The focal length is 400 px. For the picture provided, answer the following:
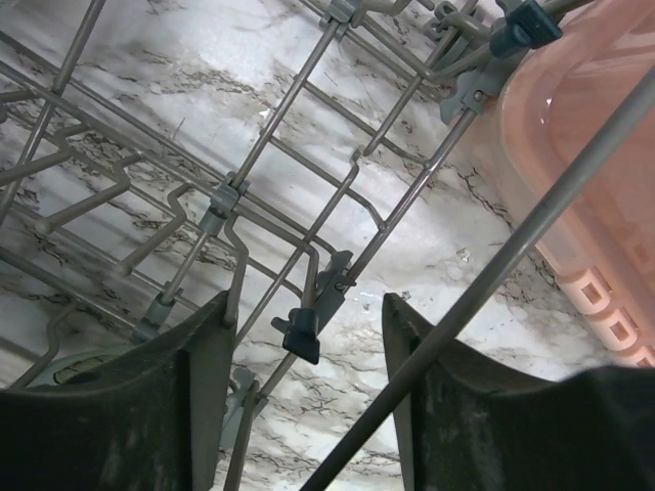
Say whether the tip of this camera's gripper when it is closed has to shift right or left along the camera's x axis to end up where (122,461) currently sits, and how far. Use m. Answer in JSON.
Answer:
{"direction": "left", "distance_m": 0.025}

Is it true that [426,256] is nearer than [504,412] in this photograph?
No

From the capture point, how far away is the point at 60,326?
250mm

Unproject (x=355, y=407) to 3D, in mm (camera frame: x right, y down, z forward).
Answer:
(17, 111, 280)

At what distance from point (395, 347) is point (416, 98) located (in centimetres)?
17.0

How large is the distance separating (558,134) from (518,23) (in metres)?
0.033

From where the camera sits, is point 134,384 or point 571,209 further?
point 571,209

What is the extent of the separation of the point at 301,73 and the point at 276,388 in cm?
19.8

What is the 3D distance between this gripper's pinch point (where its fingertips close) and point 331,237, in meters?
0.099

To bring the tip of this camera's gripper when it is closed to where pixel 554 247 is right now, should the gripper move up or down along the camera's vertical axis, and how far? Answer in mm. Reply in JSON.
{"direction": "up", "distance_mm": 20}

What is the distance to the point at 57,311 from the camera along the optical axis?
0.248m

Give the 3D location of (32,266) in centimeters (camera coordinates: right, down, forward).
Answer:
(-18.1, 1.1, 24.0)

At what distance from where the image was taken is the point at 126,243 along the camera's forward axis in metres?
0.238

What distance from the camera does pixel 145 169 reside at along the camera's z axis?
0.227m

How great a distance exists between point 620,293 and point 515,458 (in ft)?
0.391

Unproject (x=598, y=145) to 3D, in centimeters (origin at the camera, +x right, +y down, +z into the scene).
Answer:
(5.0, -1.9, 7.4)

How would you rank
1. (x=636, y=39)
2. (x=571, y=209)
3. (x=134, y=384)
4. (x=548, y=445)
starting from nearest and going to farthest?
(x=548, y=445) < (x=134, y=384) < (x=636, y=39) < (x=571, y=209)

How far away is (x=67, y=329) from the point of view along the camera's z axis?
0.251m

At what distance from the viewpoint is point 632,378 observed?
0.033m

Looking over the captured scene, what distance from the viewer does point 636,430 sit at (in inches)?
1.19

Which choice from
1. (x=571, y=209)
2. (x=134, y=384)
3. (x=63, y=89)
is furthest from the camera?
(x=63, y=89)

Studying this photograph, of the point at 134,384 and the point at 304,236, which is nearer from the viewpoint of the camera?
the point at 134,384

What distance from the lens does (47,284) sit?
0.243 m

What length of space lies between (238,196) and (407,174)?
0.101 metres

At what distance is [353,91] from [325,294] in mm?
122

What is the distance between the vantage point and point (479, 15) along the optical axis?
0.696 ft

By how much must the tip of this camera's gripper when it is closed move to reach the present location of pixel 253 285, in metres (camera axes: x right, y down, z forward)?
(-0.042, 0.004, 0.101)
